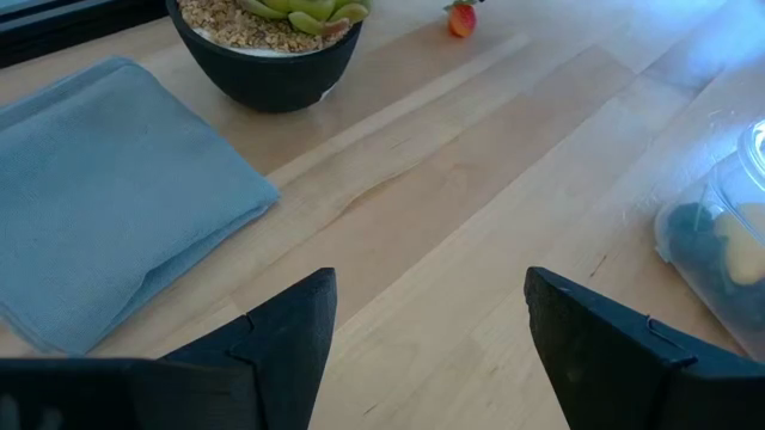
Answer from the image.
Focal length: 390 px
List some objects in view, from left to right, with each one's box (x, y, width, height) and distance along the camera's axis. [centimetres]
- blue cloth napkin: [0, 59, 279, 296]; 18.9 cm
- black plant pot: [165, 0, 196, 112]; 21.5 cm
- clear plastic container: [655, 121, 110, 240]; 22.3 cm

